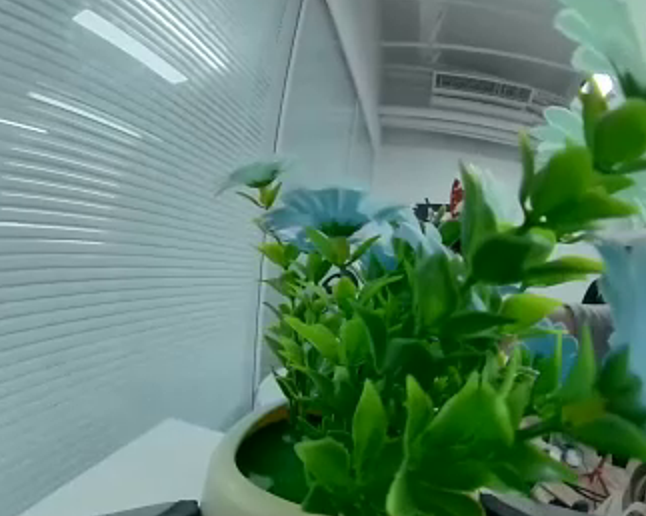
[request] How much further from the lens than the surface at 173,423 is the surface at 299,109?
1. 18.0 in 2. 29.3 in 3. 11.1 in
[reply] 2.
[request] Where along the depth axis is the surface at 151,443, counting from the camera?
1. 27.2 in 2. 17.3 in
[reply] 2.
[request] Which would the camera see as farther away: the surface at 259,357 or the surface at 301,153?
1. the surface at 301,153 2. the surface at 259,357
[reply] 1.
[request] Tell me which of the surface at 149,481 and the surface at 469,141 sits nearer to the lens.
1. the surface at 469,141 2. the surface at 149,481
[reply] 2.
